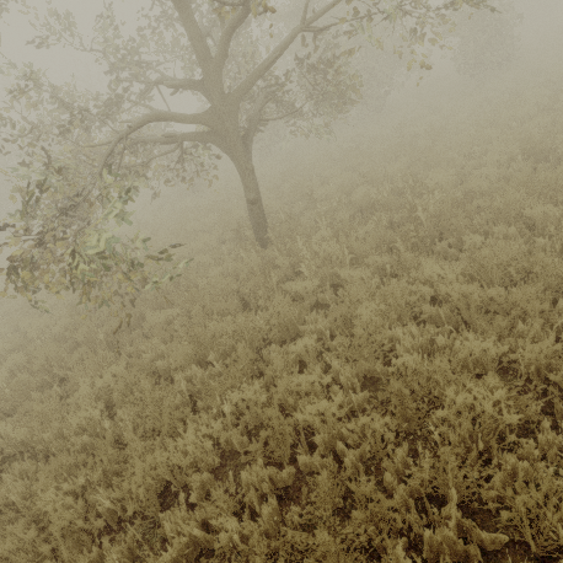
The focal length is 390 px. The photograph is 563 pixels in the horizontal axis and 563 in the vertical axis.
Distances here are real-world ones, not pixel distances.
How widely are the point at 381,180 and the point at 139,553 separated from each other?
9057 millimetres

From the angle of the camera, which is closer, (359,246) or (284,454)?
(284,454)

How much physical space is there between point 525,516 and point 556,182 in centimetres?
593

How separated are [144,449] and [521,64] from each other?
64.6 feet

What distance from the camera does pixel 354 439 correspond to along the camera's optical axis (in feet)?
14.2

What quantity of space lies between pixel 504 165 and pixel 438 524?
803 centimetres

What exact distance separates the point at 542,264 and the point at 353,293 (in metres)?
2.39

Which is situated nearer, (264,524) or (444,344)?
(264,524)

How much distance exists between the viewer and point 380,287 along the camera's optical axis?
6768mm

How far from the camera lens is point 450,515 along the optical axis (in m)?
3.41

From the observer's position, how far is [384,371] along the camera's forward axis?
5.15 metres

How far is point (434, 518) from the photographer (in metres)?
3.47

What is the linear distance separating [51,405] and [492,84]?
17.7 meters

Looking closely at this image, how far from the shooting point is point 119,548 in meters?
3.89

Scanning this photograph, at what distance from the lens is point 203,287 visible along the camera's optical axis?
8.37 meters

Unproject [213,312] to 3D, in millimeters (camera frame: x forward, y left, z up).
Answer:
(7531, 1349, -588)

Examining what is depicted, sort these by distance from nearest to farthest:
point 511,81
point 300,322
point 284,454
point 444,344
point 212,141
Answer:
point 284,454 < point 444,344 < point 300,322 < point 212,141 < point 511,81

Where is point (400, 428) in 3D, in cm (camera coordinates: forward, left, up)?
(423, -117, -148)

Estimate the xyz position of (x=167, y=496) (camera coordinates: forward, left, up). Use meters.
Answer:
(4.56, 1.34, -2.47)

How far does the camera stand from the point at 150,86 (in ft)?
30.3

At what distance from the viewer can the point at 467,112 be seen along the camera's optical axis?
44.6 ft

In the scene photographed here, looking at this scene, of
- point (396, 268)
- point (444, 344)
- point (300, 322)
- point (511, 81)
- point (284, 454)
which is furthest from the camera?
point (511, 81)

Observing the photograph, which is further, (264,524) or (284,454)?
(284,454)
